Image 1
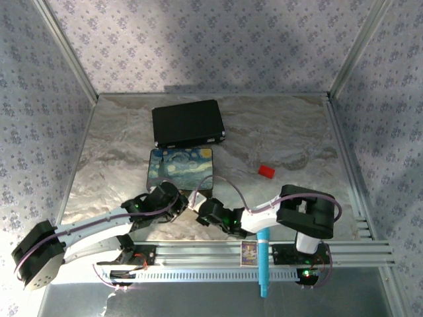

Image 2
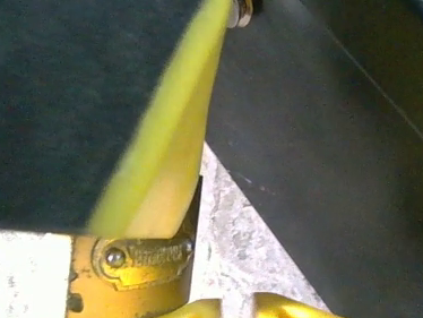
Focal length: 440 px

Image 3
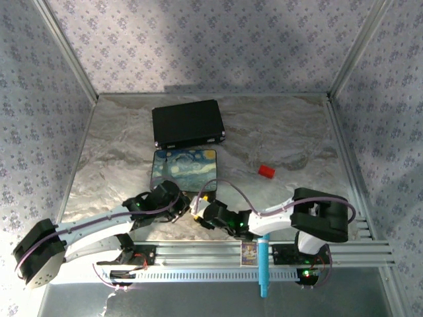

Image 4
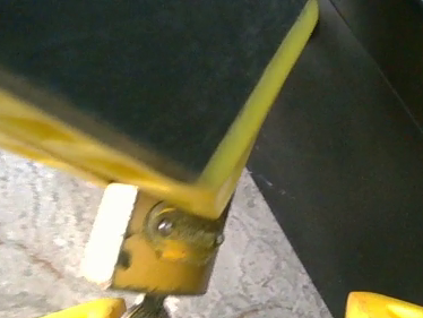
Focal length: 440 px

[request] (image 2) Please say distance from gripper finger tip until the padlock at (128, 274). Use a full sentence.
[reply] Measured at the fingertips, my distance to the padlock at (128, 274) is 1.3 inches.
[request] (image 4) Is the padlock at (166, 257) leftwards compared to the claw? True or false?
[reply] true
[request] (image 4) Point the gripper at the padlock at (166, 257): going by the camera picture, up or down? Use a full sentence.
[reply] The gripper, to aim squarely at the padlock at (166, 257), must move in the image up.
